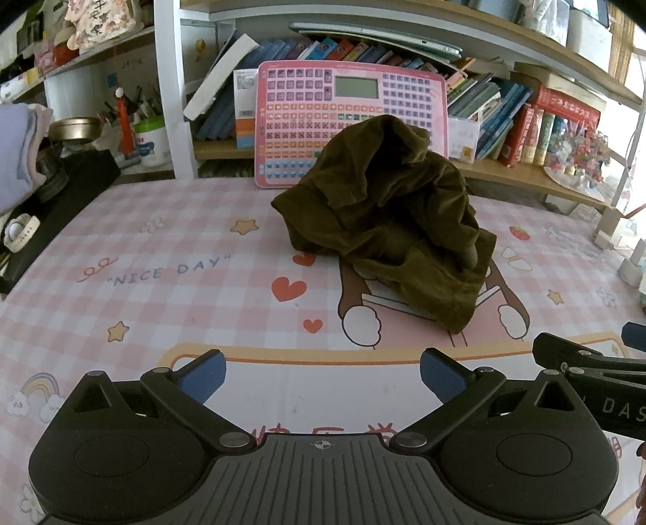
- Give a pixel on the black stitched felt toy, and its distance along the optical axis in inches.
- This image doesn't seem to have a black stitched felt toy in it.
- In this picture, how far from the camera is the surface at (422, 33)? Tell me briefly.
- Approximately 17.5 inches.
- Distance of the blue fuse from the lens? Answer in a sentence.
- There isn't a blue fuse in this view.
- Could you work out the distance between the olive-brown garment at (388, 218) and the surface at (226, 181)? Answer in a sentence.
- I get 11.7 inches.
